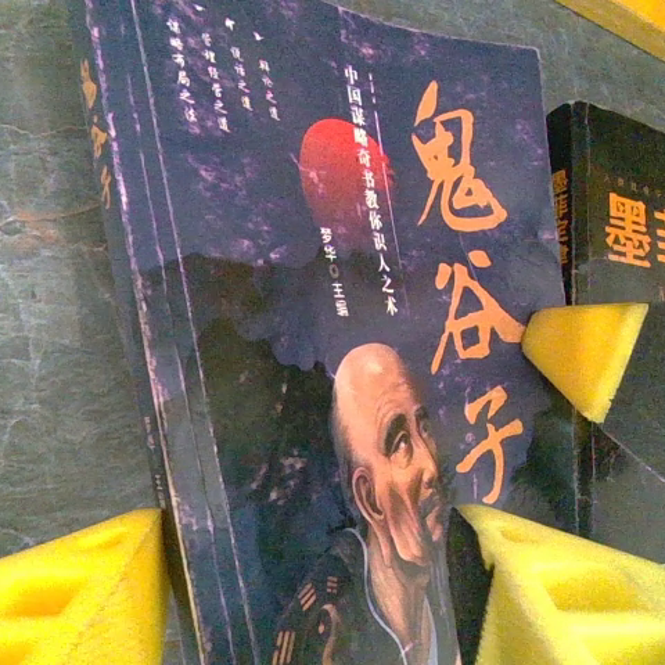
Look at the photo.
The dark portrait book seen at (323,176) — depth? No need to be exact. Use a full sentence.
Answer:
The camera sees the dark portrait book seen at (323,176) at a depth of 5 in.
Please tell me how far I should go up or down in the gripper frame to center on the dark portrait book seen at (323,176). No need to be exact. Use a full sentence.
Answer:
Measured in the wrist cam image, the dark portrait book seen at (323,176)'s vertical distance from the end effector's aim line is 2 in up.
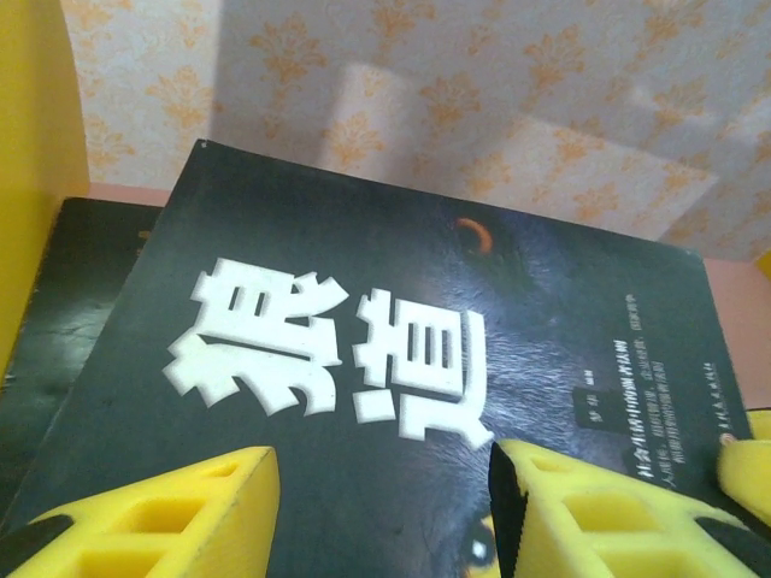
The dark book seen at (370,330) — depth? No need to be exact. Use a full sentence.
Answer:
The camera sees the dark book seen at (370,330) at a depth of 6 in.
